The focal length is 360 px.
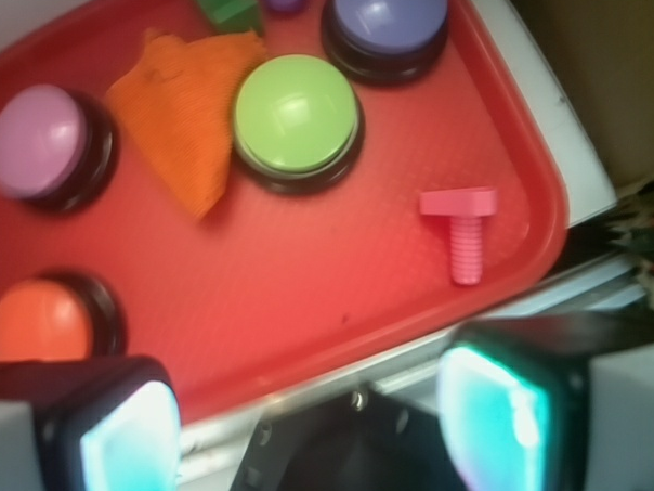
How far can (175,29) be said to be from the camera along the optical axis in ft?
0.930

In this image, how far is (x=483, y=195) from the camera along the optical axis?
0.233 meters

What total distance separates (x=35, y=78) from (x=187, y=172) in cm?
18.6

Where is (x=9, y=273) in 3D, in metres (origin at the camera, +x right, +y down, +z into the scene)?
(-0.259, 0.023, 0.264)

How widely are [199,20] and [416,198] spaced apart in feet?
0.758

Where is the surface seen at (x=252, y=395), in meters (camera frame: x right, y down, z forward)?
(-0.050, 0.102, 0.239)

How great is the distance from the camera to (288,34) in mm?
280

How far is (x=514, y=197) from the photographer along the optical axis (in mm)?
274

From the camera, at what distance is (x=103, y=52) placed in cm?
28.3

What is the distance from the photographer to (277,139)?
23.5 cm

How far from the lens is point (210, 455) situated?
0.791 feet

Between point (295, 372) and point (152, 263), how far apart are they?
0.445 ft

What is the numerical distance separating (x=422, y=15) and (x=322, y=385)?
269 mm

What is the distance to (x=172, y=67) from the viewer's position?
0.245 meters

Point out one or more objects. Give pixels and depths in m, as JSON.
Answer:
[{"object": "pink bolt", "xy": [462, 231], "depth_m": 0.251}, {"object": "red tray", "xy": [309, 308], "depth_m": 0.263}, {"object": "green button", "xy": [296, 116], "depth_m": 0.235}, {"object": "green block", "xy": [226, 4], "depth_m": 0.255}, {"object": "pink button", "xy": [42, 144], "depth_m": 0.238}, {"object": "orange cloth", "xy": [180, 114], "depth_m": 0.243}]
